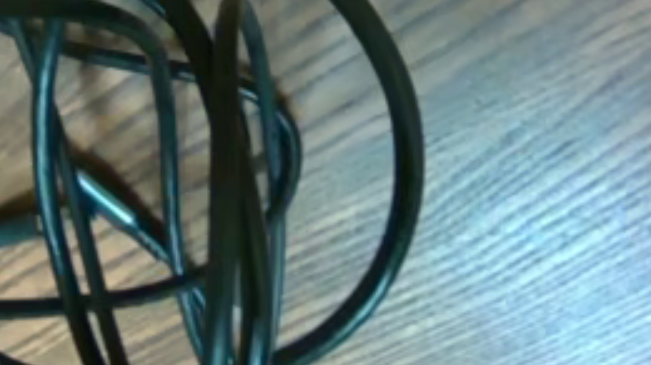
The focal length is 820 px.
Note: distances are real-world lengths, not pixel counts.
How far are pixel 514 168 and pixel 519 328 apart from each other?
5.1cm

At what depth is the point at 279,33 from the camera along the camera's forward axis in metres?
0.202

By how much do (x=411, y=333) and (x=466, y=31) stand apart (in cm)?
9.2

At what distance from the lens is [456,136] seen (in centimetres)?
21.7

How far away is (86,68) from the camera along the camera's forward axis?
0.677ft

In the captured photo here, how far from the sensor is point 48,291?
243 millimetres

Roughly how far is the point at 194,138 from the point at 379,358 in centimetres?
8.8

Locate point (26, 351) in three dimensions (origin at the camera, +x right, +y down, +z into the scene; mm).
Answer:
(-97, 56, 256)

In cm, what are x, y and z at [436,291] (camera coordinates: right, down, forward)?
(2.9, 3.0, 24.1)

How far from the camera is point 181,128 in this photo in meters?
0.215

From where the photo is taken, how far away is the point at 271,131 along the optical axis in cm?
20.3

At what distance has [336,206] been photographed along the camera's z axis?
22.7cm

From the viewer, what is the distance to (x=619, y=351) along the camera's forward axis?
0.823 ft

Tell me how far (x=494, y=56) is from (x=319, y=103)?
4.3 centimetres

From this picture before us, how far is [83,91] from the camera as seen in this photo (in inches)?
8.24

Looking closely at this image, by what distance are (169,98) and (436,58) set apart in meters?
0.066

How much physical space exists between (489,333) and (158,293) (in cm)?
9.4

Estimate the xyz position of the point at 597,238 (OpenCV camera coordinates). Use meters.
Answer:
(0.068, 0.014, 0.233)
